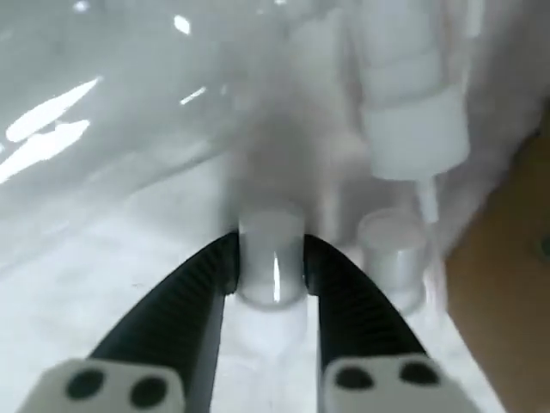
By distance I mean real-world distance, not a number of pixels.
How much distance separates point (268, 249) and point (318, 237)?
0.072 feet

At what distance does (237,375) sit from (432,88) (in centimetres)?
13.6

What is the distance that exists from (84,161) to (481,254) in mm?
128

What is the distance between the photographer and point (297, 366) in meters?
0.168

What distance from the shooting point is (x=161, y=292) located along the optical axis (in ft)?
0.334

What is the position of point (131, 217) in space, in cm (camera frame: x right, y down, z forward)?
(-4.9, 0.3, 12.5)

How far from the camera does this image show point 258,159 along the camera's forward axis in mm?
120

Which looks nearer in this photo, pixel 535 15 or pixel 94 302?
pixel 535 15

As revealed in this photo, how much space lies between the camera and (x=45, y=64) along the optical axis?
0.330ft

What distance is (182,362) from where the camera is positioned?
83 mm

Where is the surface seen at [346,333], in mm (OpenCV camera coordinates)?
(15, 30, 91)

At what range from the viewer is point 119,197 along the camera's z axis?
121 mm

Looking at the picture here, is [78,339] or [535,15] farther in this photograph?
[78,339]

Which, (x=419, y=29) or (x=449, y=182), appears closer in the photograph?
(x=419, y=29)

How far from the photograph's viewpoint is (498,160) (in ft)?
0.401

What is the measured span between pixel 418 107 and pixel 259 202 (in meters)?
0.056

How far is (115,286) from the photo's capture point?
0.137 meters

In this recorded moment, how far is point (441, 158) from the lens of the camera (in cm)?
10.7

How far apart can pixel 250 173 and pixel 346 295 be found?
0.047 m

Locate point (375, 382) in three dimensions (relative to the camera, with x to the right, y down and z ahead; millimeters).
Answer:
(18, 33, 74)

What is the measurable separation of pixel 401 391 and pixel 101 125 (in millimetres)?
100
